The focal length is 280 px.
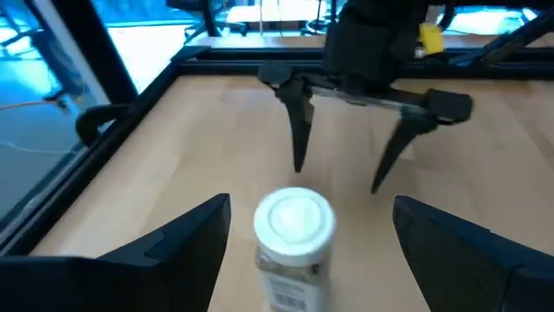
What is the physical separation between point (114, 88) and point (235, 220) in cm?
114.1

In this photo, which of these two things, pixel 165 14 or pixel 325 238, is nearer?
pixel 325 238

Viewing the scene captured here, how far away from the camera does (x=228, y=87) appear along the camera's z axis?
1.547 ft

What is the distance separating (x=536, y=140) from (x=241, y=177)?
13.82 inches

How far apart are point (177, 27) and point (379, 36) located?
132.74 inches

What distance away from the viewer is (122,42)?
304.9 cm

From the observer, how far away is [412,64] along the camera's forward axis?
1.454 feet

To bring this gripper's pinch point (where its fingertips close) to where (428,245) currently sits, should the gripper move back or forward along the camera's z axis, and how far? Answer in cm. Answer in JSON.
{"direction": "back", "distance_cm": 2.6}

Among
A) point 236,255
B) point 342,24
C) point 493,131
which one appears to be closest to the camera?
point 342,24

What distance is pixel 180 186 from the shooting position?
32.2 cm

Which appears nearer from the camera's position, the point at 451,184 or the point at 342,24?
the point at 342,24

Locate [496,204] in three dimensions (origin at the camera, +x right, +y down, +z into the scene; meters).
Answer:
(0.213, 0.044, 0.273)

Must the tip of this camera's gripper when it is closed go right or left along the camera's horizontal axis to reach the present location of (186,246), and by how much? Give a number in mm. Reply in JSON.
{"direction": "left", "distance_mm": 33}

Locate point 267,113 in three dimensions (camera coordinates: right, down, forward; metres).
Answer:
(-0.017, -0.067, 0.411)

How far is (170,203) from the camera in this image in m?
0.306

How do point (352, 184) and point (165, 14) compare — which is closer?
point (352, 184)

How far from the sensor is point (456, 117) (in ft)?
0.696

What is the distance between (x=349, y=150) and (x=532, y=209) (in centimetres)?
18.5

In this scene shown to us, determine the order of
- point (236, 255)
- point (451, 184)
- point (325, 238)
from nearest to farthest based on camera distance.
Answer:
1. point (325, 238)
2. point (236, 255)
3. point (451, 184)

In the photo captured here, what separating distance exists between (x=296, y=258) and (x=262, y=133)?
250mm

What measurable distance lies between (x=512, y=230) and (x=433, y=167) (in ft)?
0.299

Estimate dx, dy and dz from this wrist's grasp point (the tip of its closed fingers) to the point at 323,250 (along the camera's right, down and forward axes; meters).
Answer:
(0.013, 0.030, 0.039)

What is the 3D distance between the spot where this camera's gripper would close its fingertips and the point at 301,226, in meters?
0.046

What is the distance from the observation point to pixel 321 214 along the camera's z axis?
156mm

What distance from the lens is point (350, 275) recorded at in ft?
0.773

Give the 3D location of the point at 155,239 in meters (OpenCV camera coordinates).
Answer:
(-0.030, 0.020, 0.068)

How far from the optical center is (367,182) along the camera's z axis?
1.001ft
